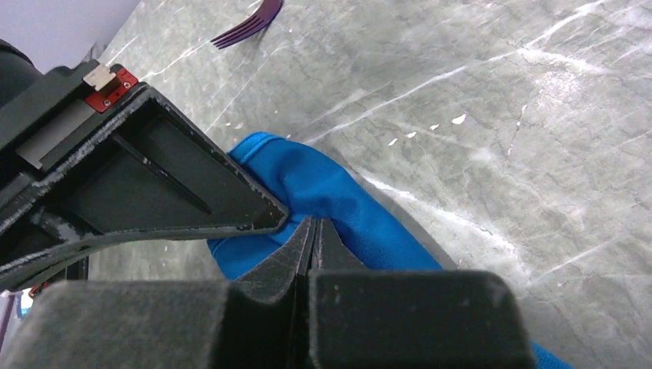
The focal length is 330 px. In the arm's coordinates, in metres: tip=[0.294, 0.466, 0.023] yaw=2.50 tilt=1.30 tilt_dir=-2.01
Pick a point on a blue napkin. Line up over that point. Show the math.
Blue napkin: at (306, 180)
Where the gripper would land: (334, 229)
Error right in the picture ≈ -0.004 m
Error up in the picture ≈ 0.021 m
Picture right, in the arm's axes = (cos(yaw), sin(yaw)) = (cos(2.50), sin(2.50)) = (-0.801, 0.598)
Picture up, in the arm's axes = (-sin(yaw), cos(yaw)) = (-0.598, -0.801)
Move = error right * picture right + error up * picture up = -0.004 * (-0.801, 0.598) + 0.021 * (-0.598, -0.801) = (-0.009, -0.019) m
Target = tip + move = (0.294, 0.466) + (-0.009, -0.019) = (0.285, 0.447) m
Length of the move = sqrt((-0.009)^2 + (-0.019)^2) = 0.021 m
Lined up before moving (within 0.02 m)? 0.021 >= 0.02, so no
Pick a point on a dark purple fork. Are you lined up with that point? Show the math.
Dark purple fork: at (261, 18)
Where the gripper would land: (334, 229)
Error right in the picture ≈ -0.058 m
Error up in the picture ≈ 0.160 m
Picture right, in the arm's axes = (cos(yaw), sin(yaw)) = (cos(2.50), sin(2.50)) = (-0.801, 0.598)
Picture up, in the arm's axes = (-sin(yaw), cos(yaw)) = (-0.598, -0.801)
Move = error right * picture right + error up * picture up = -0.058 * (-0.801, 0.598) + 0.160 * (-0.598, -0.801) = (-0.049, -0.163) m
Target = tip + move = (0.294, 0.466) + (-0.049, -0.163) = (0.245, 0.303) m
Length of the move = sqrt((-0.049)^2 + (-0.163)^2) = 0.170 m
Lined up (within 0.02 m)? 0.170 >= 0.02, so no
